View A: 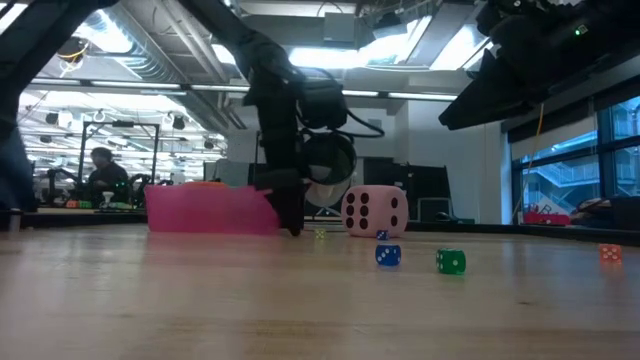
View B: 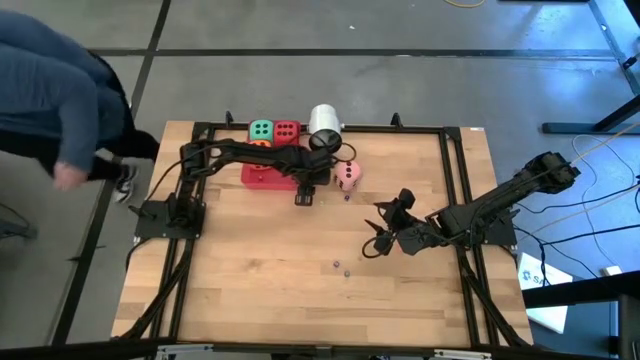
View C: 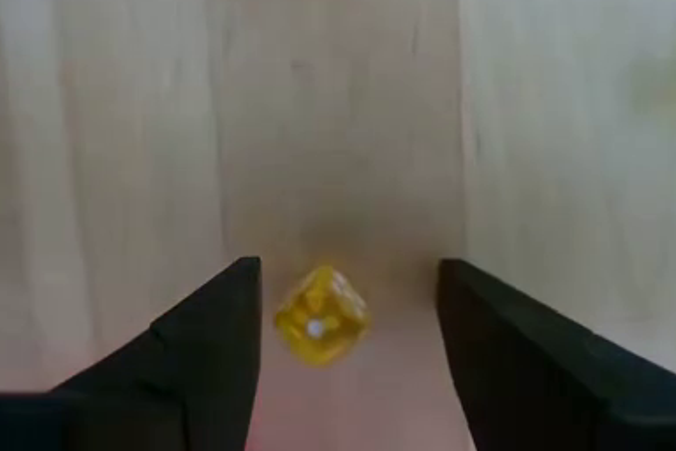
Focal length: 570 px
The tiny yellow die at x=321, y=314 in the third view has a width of 1.7 centimetres.
